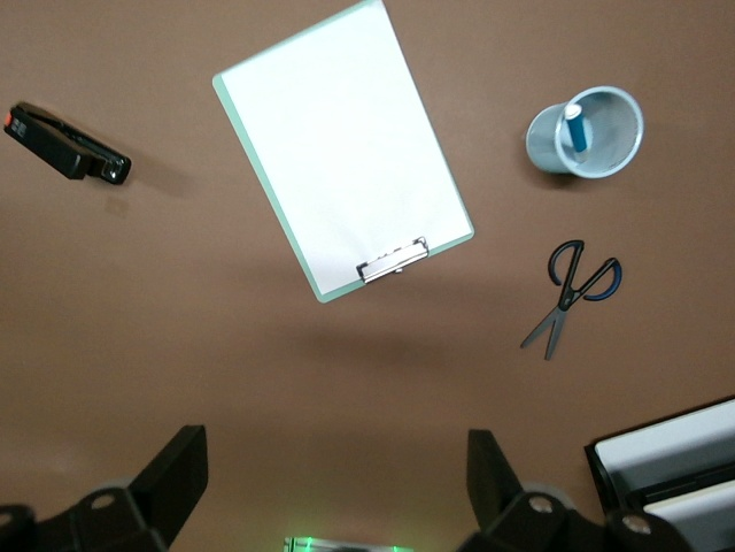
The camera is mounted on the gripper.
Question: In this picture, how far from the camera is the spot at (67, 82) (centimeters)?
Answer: ~53.9 cm

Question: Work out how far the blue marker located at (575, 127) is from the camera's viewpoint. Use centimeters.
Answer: ~47.1 cm

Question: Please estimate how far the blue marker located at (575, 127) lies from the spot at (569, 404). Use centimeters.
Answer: ~37.0 cm

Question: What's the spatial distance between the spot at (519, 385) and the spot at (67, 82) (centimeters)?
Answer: ~69.8 cm

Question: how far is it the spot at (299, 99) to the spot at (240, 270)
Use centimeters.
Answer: ~22.8 cm

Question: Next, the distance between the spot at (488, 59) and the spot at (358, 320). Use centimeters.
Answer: ~36.0 cm

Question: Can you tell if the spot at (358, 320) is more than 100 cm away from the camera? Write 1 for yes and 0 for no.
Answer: 0

